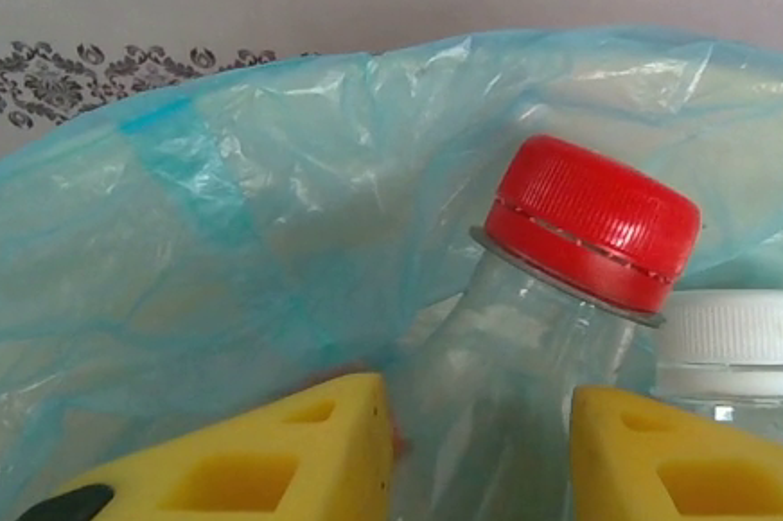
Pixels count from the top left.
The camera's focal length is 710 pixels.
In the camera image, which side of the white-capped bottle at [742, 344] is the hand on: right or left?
Left.
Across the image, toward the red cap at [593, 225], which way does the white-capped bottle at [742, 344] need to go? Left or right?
Left.
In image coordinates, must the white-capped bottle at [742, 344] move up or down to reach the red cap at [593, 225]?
Up.
